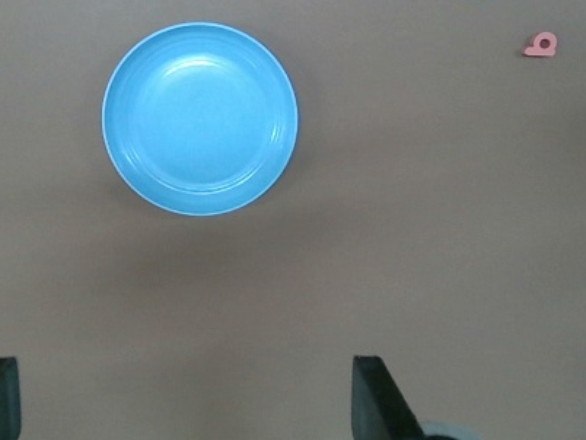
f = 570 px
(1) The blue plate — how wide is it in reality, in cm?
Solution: My estimate is 19.7 centimeters.
